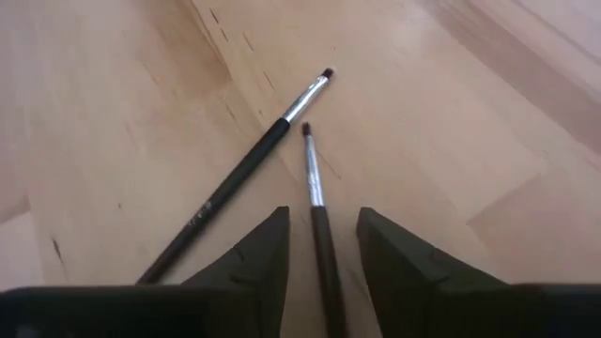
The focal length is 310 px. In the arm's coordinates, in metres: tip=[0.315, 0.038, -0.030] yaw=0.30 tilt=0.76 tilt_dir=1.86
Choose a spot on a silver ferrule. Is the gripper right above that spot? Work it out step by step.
Silver ferrule: at (307, 97)
Where the gripper would land: (327, 221)
Offset right in the image ≈ -0.006 m
Offset up in the image ≈ 0.055 m
Image right, in the arm's axes = (cos(yaw), sin(yaw)) = (cos(0.30), sin(0.30)) = (0.955, 0.296)
Image up, in the arm's axes = (-sin(yaw), cos(yaw)) = (-0.296, 0.955)
Move = offset right × image right + offset up × image up = -0.006 × (0.955, 0.296) + 0.055 × (-0.296, 0.955) = (-0.022, 0.051) m
Target = tip + move = (0.315, 0.038) + (-0.022, 0.051) = (0.293, 0.089) m
Distance to move = √((-0.022)² + 0.051²) = 0.056 m
Lined up (within 0.02 m)? 0.056 ≥ 0.02, so no
